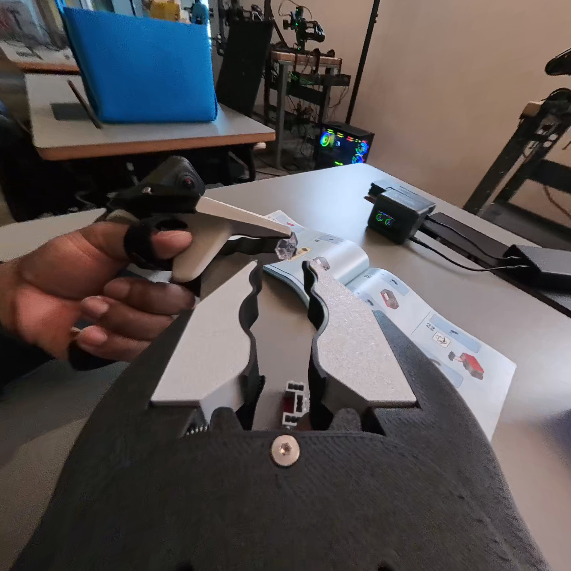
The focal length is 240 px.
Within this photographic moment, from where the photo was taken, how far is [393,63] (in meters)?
2.302

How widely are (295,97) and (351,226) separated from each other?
9.926 feet

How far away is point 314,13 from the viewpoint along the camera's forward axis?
270.5 centimetres

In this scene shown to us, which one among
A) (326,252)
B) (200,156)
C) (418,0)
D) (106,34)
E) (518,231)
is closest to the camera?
(326,252)

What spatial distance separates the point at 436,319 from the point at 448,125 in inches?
106.13

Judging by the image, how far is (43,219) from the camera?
1.149 feet

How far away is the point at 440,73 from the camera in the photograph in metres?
2.061

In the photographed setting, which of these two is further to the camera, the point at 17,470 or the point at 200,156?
the point at 200,156

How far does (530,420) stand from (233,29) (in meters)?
1.749

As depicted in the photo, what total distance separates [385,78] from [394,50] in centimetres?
19.8

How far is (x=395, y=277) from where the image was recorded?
32.0 centimetres

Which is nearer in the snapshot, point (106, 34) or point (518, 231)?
point (106, 34)

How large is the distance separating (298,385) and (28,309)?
0.192 m

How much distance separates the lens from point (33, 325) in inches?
6.02

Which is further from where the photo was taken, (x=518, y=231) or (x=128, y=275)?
(x=518, y=231)

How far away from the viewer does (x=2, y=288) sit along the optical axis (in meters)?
0.155

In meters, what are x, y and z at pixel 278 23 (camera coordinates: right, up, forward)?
(-0.076, 3.261, 3.010)

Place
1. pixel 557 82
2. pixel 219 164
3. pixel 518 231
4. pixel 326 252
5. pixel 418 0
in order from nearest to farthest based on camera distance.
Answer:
pixel 326 252 < pixel 219 164 < pixel 518 231 < pixel 557 82 < pixel 418 0

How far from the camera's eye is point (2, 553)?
0.447 ft

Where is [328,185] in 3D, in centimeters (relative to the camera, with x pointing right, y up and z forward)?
(9.7, 22.2, 54.0)

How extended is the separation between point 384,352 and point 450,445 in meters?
0.028

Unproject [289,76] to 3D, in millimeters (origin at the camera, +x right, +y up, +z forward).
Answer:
(45, 1884, 2179)

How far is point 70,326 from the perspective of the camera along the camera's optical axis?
6.31 inches
